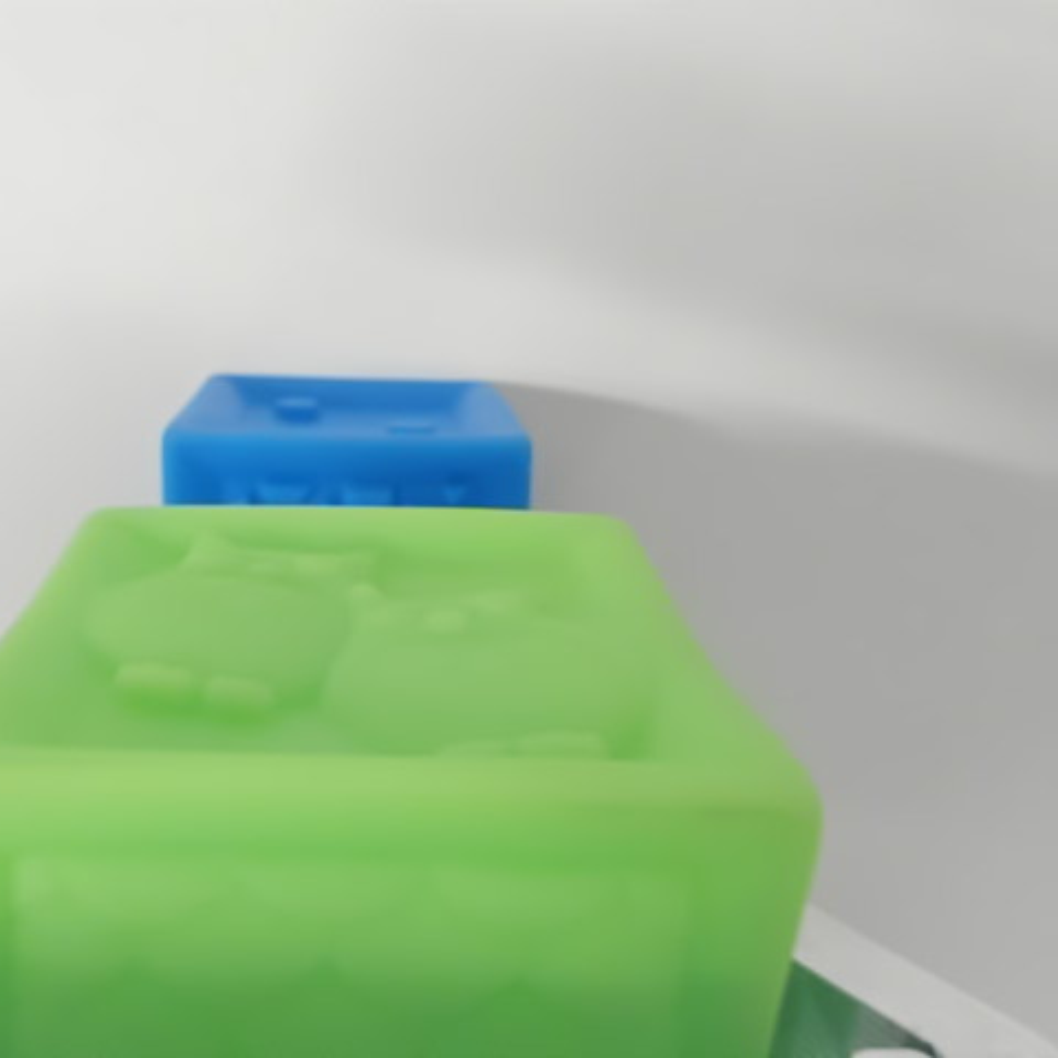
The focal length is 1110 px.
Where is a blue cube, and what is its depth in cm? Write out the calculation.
Location: (256, 439)
Edge pixels: (164, 439), (530, 443)
Span in the image = √((530 − 164)² + (443 − 439)²) = 366 px
Physical span ≈ 5.2 cm
Depth = focal length × physical span ÷ span in the image = 1110 × 5.2 ÷ 366 = 15.8 cm
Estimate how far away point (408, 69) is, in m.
0.190
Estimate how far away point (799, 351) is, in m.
0.203
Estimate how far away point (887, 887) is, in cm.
23.3
